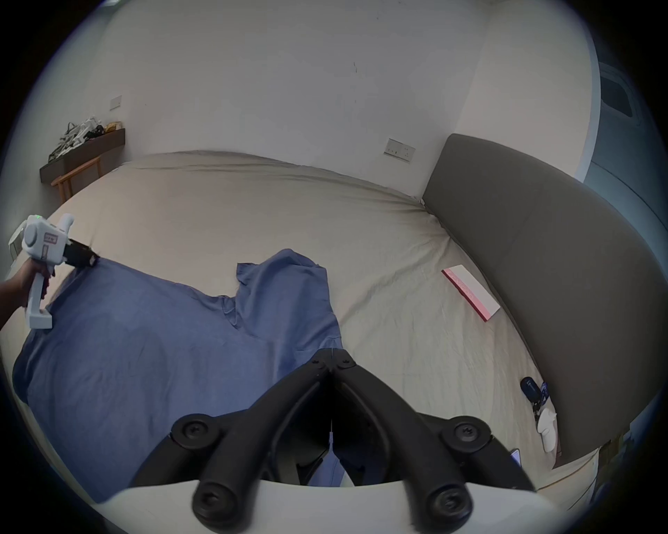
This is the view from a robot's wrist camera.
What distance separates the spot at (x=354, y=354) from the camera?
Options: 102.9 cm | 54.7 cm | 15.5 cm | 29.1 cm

29.1 cm

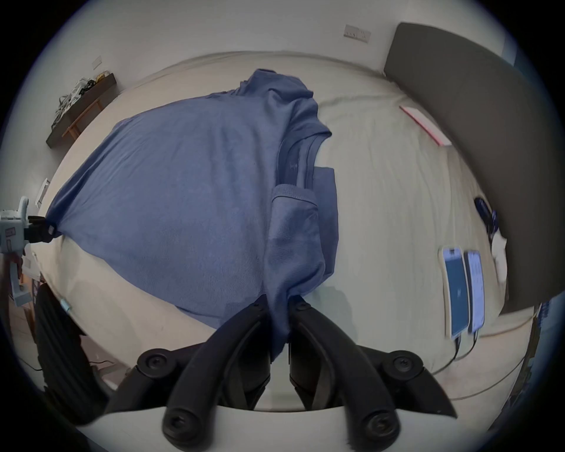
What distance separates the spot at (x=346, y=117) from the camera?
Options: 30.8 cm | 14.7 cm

30.8 cm

